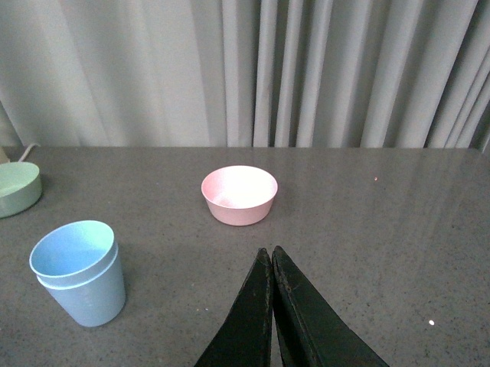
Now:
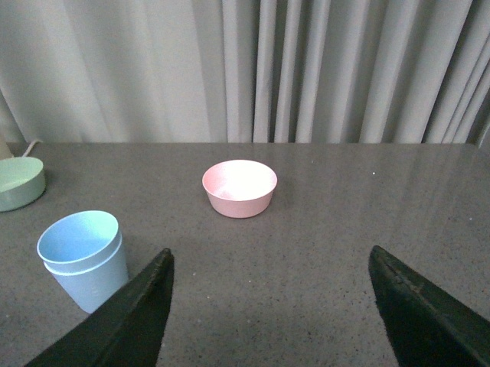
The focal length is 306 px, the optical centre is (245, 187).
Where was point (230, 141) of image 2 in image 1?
[229, 144]
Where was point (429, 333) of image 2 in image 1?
on the gripper
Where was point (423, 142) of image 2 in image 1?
[425, 147]
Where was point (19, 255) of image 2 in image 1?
[13, 264]
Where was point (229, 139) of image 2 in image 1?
[228, 143]
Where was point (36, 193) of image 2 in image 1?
[32, 199]
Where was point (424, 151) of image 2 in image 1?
[427, 156]
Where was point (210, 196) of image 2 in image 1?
[209, 204]
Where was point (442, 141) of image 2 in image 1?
[445, 146]
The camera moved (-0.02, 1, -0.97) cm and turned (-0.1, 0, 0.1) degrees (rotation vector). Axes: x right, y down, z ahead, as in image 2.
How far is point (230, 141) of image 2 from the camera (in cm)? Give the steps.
Match in image 1: (229, 144)
Lens distortion: small
Corrected for the turn = (229, 144) rotated by (0.1, 0, -0.1) degrees = (229, 143)
Shift in y = 143 − 141 = 2 px, too small to triangulate
Estimated depth ≈ 71.7 cm
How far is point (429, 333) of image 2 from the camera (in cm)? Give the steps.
Match in image 1: it moves with the camera, so can't triangulate
Estimated depth ≈ 7.2 cm
